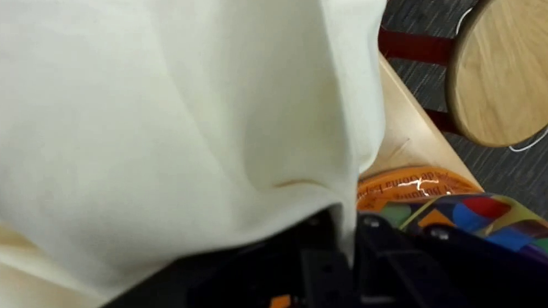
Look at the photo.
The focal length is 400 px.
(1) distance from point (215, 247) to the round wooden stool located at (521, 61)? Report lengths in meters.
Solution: about 0.857 metres
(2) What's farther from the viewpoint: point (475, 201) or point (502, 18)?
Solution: point (502, 18)
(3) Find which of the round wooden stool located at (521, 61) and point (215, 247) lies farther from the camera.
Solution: the round wooden stool located at (521, 61)
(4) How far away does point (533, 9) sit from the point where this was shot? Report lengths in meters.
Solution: about 0.759 metres
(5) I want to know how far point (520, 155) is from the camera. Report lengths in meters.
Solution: about 1.796 metres
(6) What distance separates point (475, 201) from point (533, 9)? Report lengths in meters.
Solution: about 0.629 metres
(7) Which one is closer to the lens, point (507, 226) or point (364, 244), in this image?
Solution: point (364, 244)
